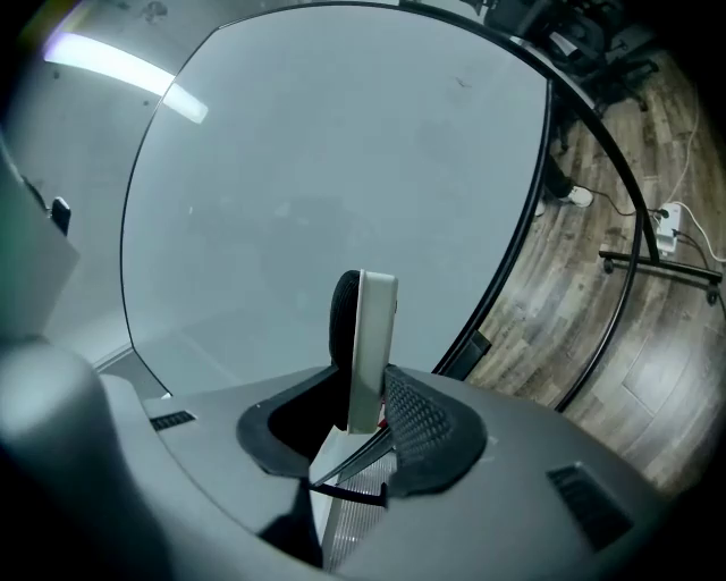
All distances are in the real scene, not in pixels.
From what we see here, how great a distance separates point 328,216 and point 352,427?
0.587 feet

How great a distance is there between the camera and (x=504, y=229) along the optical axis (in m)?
0.143

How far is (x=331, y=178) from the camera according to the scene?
0.488ft

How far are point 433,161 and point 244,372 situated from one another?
356 mm

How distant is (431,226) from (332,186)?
4.00 inches

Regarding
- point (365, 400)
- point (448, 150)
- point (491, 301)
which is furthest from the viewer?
point (491, 301)

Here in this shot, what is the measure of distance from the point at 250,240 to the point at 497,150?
0.290 m

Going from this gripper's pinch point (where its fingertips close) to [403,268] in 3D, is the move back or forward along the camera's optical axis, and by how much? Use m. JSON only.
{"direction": "forward", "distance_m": 0.054}

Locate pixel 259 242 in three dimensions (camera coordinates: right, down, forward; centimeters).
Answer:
(-11.3, -4.9, 16.7)

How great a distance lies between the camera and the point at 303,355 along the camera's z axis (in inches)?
7.51

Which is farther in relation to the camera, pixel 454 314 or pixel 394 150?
pixel 454 314

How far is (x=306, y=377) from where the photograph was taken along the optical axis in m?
0.085

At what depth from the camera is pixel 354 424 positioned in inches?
4.05

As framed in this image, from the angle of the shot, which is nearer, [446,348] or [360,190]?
[360,190]

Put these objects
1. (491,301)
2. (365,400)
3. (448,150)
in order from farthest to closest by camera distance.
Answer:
1. (491,301)
2. (448,150)
3. (365,400)

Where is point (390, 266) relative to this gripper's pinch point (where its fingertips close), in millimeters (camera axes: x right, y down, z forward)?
(34, -73, 55)

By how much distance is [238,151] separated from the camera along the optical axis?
146 millimetres

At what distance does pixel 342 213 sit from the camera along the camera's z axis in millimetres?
155

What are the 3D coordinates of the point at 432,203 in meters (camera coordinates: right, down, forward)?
(0.066, -0.079, 0.146)

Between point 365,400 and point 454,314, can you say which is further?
point 454,314

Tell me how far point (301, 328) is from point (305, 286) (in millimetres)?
49

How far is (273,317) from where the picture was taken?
0.603 feet

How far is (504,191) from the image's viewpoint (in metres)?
0.135

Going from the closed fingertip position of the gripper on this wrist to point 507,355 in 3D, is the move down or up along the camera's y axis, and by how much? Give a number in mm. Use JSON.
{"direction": "down", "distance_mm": 320}

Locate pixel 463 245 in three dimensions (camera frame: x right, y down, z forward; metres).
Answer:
(0.098, -0.041, 0.152)

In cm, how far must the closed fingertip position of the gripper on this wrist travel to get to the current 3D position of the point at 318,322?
8.5

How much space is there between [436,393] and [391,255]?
0.121 metres
